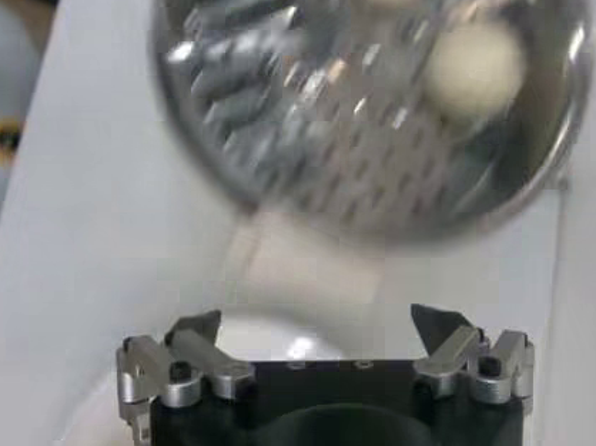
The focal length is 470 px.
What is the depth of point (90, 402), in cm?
39.0
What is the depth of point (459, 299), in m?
0.52
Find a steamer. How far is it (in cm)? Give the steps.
Position in the image: (267, 124)
Opposite edges: (163, 91), (586, 91)
Apparent size = 586 - 163 = 423 px
Real size ≈ 28.0 cm
Distance from the camera = focal length × real size / apparent size = 470 × 28.0 / 423 = 31.1 cm
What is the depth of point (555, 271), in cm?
55.3
